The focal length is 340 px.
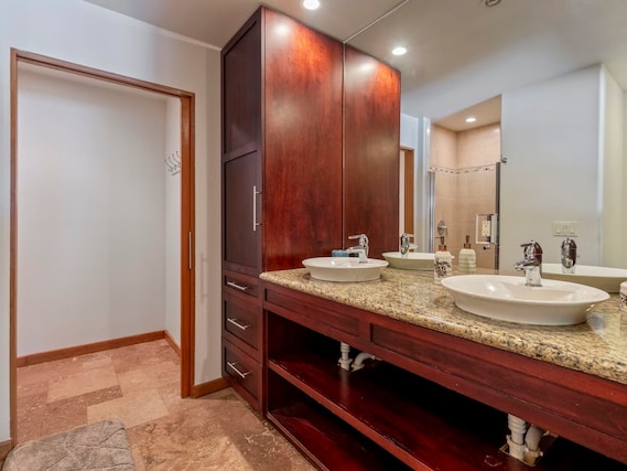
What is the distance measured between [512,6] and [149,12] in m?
1.84

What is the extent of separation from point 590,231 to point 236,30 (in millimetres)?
2076

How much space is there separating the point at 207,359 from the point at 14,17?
2.12 m

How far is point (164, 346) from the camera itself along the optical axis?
3.06 metres

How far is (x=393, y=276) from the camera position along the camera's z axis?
1711 millimetres

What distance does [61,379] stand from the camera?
2.42 m

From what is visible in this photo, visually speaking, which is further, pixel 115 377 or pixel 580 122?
pixel 115 377

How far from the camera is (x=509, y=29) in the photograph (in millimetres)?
1472

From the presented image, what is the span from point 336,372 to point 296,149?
1.21 meters

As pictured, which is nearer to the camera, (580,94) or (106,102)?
(580,94)

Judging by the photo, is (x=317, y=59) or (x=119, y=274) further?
(x=119, y=274)

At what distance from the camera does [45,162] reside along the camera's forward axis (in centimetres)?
269

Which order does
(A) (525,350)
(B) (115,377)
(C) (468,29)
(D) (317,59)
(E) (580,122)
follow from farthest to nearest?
(B) (115,377) > (D) (317,59) > (C) (468,29) > (E) (580,122) > (A) (525,350)

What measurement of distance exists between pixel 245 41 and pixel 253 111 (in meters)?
0.46

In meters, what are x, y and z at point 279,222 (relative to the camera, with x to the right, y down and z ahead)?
(-0.19, -0.07, 1.86)

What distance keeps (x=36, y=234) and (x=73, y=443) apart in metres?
1.76

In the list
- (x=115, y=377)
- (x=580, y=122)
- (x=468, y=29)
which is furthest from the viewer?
(x=115, y=377)

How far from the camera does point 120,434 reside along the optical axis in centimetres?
180

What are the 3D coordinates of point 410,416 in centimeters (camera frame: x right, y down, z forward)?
(37, 69, 128)

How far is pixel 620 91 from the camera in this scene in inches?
46.6

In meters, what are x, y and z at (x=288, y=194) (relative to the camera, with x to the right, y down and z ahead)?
(-0.14, -0.23, 1.89)

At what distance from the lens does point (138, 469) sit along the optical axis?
1.55m

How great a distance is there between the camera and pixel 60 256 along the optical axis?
2777 mm
